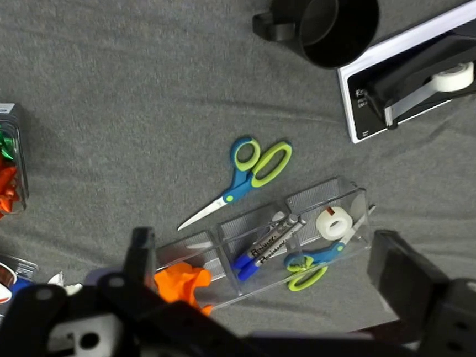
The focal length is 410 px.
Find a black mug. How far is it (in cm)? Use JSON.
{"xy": [326, 28], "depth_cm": 45.0}
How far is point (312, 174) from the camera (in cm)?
61.6
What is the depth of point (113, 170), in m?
0.551
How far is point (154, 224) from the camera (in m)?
0.616
